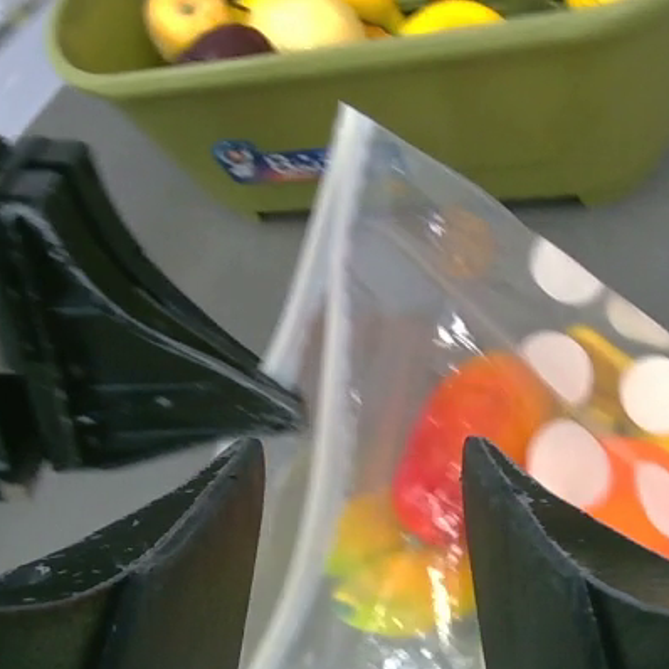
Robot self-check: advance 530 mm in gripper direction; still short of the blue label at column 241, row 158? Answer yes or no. no
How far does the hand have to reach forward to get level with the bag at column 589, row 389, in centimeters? Approximately 7 cm.
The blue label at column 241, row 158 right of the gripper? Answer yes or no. no
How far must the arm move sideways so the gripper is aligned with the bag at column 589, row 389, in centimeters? 8 cm right, approximately.
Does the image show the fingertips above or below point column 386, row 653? The fingertips appear above point column 386, row 653 in the image.
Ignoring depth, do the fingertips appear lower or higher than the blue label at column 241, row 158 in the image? In the image, the fingertips appear lower than the blue label at column 241, row 158.
